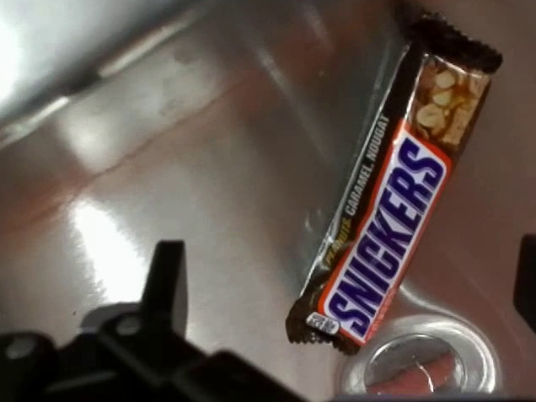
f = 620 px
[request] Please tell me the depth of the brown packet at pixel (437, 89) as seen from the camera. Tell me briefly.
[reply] Measured from the camera, the brown packet at pixel (437, 89) is 20.5 centimetres away.
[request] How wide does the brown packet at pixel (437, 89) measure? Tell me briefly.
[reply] The width across the brown packet at pixel (437, 89) works out to 3.0 centimetres.
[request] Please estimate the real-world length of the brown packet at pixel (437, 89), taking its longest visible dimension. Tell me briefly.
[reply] The span of the brown packet at pixel (437, 89) along its longest direction is 12.4 centimetres.
